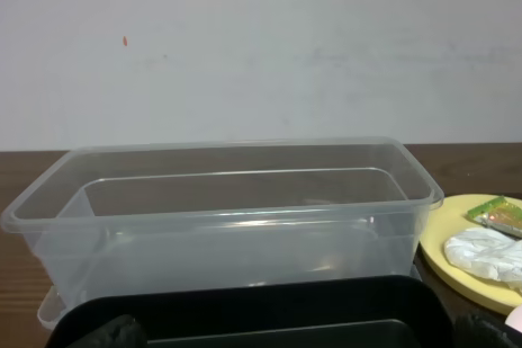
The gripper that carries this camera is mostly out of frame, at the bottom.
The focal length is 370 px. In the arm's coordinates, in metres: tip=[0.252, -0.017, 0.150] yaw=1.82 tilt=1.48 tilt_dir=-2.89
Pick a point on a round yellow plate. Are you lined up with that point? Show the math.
Round yellow plate: pixel (487, 292)
Going straight down, the gripper lands: below the picture
Offset right in the picture ~ 0.175 m
Offset up in the picture ~ 0.174 m
Picture right, in the arm's axes = (cos(yaw), sin(yaw)) = (cos(1.82), sin(1.82)) = (-0.247, 0.969)
Picture up, in the arm's axes = (-sin(yaw), cos(yaw)) = (-0.969, -0.247)
Move = offset right * picture right + offset up * picture up = 0.175 * (-0.247, 0.969) + 0.174 * (-0.969, -0.247) = (-0.212, 0.127) m
Goal = tip + move = (0.252, -0.017) + (-0.212, 0.127) = (0.040, 0.110) m
Distance to move = sqrt((-0.212)**2 + 0.127**2) = 0.247 m
Lined up (within 0.02 m)? 0.247 >= 0.02, so no
